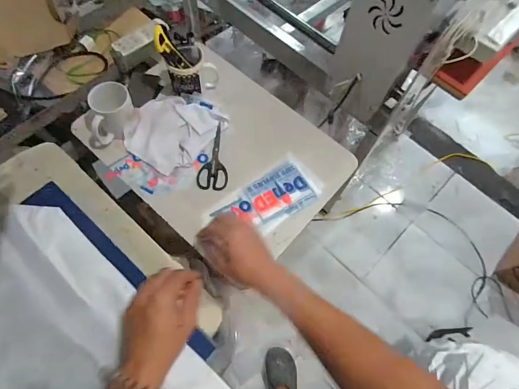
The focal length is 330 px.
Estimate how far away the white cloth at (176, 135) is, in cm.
73.3
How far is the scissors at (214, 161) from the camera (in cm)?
72.8
